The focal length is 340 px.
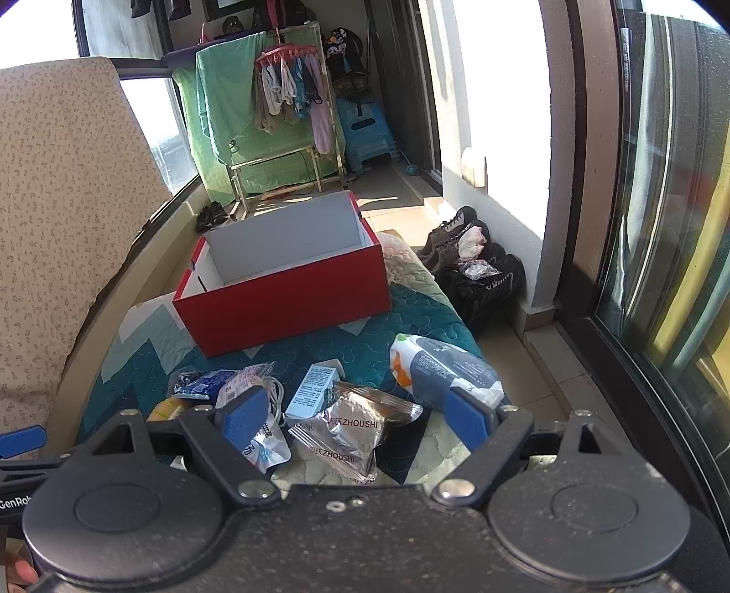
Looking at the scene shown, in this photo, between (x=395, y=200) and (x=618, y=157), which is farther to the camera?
(x=395, y=200)

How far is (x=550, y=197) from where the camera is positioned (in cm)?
58.3

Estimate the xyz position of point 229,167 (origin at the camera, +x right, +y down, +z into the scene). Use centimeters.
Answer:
(-76.1, -86.0, 181.0)

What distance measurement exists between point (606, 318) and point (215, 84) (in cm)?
195.1

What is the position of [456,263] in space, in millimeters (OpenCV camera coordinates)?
(269, -129, 893)

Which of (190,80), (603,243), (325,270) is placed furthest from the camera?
(190,80)

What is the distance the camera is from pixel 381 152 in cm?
202.9

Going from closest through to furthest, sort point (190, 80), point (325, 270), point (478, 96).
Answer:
point (325, 270), point (478, 96), point (190, 80)

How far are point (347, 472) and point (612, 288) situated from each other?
623 mm

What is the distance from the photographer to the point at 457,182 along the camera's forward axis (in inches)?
42.16

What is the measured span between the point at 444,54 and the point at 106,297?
141.2 cm

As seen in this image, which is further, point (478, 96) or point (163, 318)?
point (478, 96)

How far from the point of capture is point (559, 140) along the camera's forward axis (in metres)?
0.51

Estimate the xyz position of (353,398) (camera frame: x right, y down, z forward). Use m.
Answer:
(-0.003, 0.077, 0.295)

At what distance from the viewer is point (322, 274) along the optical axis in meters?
0.38

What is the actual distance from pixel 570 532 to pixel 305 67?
77.23 inches

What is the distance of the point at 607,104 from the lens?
0.38 metres

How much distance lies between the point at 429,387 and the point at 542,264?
0.56 meters

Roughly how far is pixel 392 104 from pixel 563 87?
5.222ft

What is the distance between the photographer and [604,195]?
0.47 metres

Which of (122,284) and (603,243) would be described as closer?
(603,243)

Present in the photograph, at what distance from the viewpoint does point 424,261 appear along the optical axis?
1.03 metres

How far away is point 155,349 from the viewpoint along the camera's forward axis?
0.47 meters
